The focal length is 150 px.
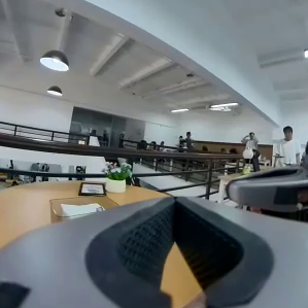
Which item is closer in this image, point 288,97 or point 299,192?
point 299,192

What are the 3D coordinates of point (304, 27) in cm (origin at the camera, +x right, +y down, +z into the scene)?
(291.9, -234.2, 152.8)

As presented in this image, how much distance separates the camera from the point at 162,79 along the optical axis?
507.4cm

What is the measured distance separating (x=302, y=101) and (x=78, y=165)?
8214 mm

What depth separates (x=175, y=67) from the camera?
13.479 feet

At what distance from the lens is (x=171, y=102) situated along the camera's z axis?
20.997 ft

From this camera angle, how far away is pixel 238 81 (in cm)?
228.8

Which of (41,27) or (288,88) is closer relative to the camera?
(41,27)

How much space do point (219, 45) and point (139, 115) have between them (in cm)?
487.1

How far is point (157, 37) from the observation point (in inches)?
49.53

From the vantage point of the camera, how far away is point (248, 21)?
1949mm

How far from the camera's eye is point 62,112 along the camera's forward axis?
522.9 centimetres

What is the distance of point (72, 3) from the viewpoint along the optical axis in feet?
2.774

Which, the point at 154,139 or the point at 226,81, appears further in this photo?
the point at 154,139

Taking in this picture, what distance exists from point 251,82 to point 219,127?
3.174 meters

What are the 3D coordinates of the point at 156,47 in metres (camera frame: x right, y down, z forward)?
(-0.001, -1.128, 1.416)

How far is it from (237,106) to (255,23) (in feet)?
12.134
